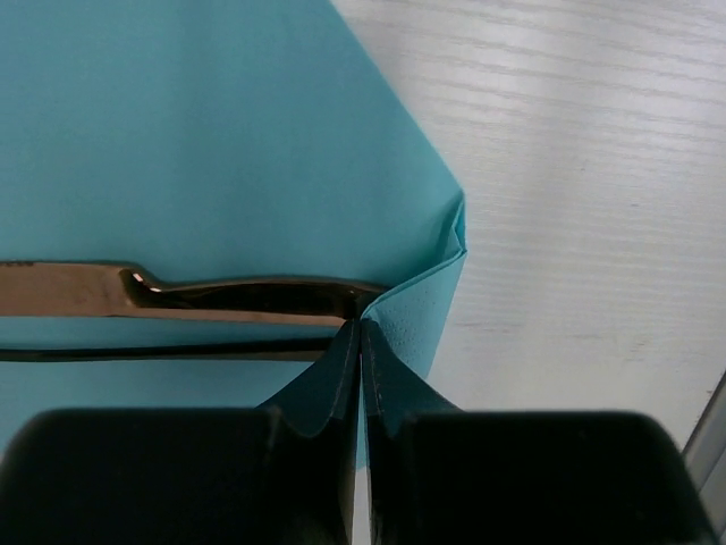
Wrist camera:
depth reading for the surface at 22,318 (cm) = 14.5
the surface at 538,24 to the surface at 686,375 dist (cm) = 16.3
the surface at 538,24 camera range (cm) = 13.5
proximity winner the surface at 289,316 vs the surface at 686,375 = surface at 289,316
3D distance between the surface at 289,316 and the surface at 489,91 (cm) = 10.0
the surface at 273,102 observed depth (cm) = 13.2
